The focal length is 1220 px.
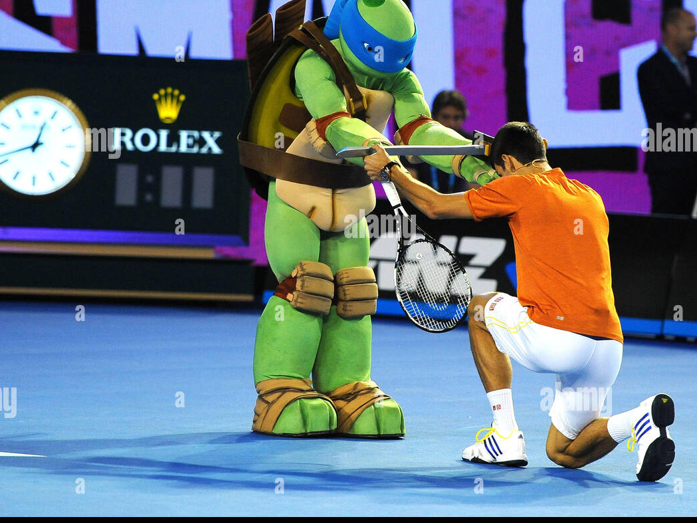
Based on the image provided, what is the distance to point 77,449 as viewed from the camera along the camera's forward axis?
4.96 meters

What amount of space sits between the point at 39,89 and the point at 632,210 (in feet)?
18.8

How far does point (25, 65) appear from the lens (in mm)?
10438

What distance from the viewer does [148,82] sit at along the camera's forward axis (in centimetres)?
1047

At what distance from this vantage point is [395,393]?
6.73 meters

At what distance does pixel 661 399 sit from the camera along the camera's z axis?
14.3 feet

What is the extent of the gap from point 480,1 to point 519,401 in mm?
6423

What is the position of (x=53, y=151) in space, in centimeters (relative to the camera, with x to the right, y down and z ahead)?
(-249, -92, 1035)

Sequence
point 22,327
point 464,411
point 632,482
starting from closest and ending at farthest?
point 632,482, point 464,411, point 22,327

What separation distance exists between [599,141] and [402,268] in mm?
7468

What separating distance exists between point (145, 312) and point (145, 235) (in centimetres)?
67

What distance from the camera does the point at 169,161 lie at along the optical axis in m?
10.5

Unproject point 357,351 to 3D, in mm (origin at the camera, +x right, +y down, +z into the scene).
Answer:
(40, 412, 5607)

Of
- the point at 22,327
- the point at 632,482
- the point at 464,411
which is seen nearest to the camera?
the point at 632,482

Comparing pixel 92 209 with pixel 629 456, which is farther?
pixel 92 209

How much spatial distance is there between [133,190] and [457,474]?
6.44 m

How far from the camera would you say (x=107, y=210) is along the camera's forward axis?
34.4ft

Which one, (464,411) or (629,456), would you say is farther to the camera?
(464,411)

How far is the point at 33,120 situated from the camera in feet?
33.9

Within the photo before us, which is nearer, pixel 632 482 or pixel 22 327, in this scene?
pixel 632 482

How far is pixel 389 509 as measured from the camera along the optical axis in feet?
13.1

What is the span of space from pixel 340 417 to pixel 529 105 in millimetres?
7158

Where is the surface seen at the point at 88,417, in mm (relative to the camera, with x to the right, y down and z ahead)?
(-1215, 726, 5727)
